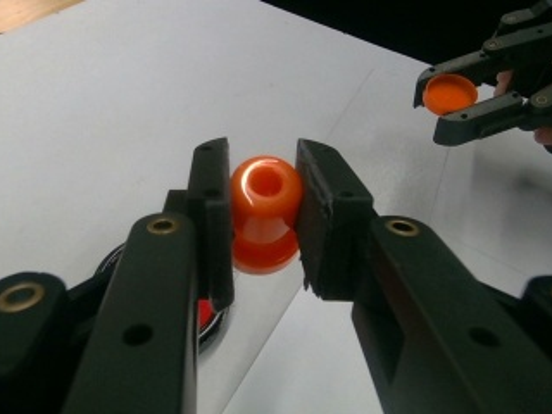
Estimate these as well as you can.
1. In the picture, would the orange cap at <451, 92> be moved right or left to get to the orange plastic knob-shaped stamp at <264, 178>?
left
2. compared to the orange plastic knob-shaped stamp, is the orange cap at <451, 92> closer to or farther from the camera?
farther
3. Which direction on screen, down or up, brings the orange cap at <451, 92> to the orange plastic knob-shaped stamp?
down
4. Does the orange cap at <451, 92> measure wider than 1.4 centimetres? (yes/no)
yes
